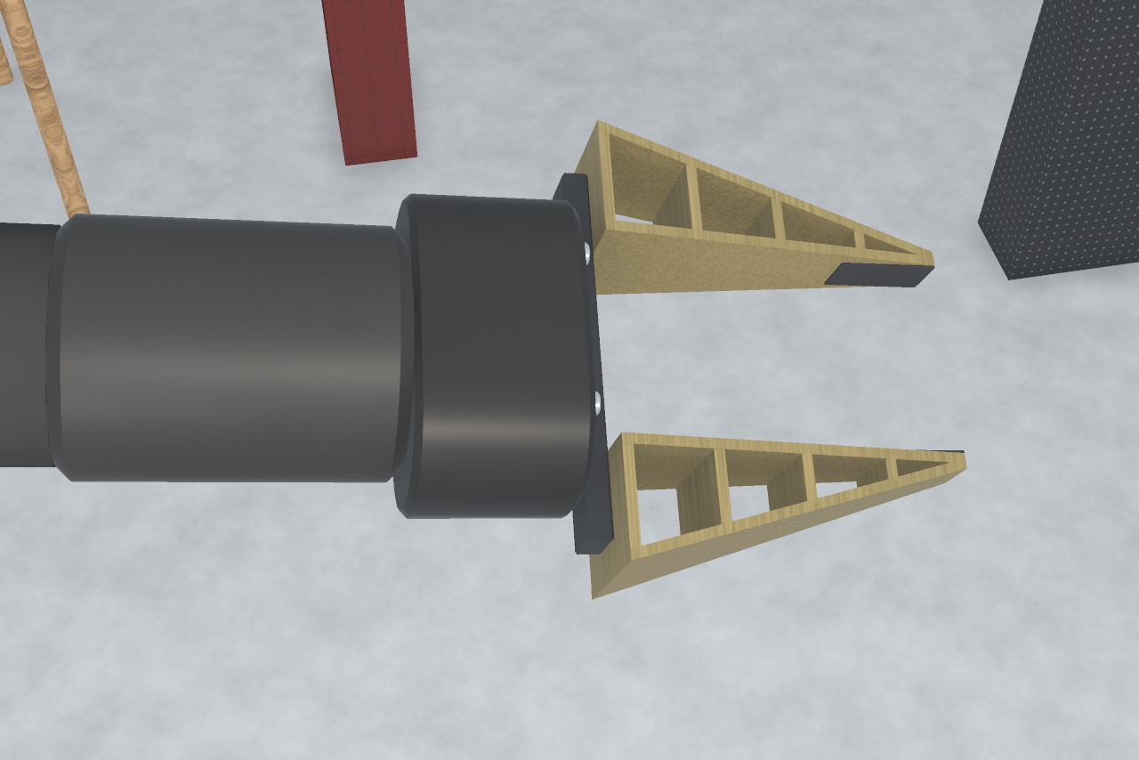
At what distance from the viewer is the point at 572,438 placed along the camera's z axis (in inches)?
12.02

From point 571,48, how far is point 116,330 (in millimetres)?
2026

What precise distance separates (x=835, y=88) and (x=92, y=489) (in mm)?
1181

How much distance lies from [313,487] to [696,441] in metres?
1.44

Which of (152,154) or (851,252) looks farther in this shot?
(152,154)

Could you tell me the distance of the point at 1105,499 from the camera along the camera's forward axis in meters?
1.72

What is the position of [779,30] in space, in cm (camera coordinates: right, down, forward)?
(31.9, -52.9, 228.5)

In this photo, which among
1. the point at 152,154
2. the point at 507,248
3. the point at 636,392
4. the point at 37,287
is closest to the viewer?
the point at 37,287

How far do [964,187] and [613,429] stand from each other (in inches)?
25.51

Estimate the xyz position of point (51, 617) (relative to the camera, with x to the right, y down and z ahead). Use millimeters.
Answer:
(-551, 252, 1605)

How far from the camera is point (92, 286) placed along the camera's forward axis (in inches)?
11.33

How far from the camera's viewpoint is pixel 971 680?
1.57 m

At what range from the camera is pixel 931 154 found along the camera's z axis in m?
2.10

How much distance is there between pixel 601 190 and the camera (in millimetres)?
331

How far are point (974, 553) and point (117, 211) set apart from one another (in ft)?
3.88

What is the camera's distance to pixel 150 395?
0.29 meters

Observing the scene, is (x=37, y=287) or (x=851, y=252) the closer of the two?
(x=37, y=287)

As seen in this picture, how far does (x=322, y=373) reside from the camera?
29.5 centimetres

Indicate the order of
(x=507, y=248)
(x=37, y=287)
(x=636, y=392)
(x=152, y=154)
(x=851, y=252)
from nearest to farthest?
(x=37, y=287)
(x=507, y=248)
(x=851, y=252)
(x=636, y=392)
(x=152, y=154)

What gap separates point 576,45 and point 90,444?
2.03 m

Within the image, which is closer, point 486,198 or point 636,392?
point 486,198

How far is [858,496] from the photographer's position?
326 mm

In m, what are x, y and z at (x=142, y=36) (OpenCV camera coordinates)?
(-0.638, -0.513, 2.258)
